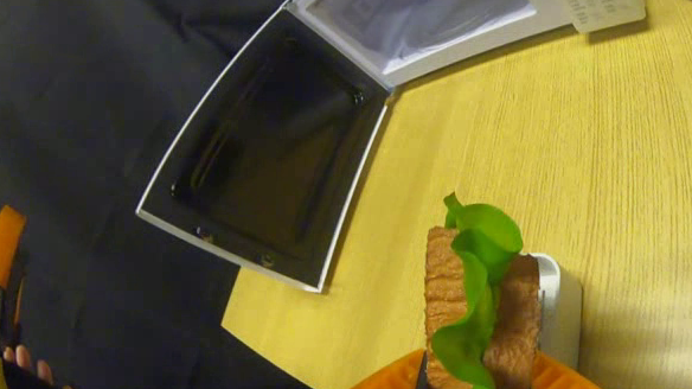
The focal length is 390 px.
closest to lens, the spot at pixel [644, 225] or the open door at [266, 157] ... the spot at pixel [644, 225]
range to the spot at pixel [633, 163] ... 0.221 m
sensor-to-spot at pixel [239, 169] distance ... 0.418 m
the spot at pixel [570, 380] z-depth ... 0.093 m
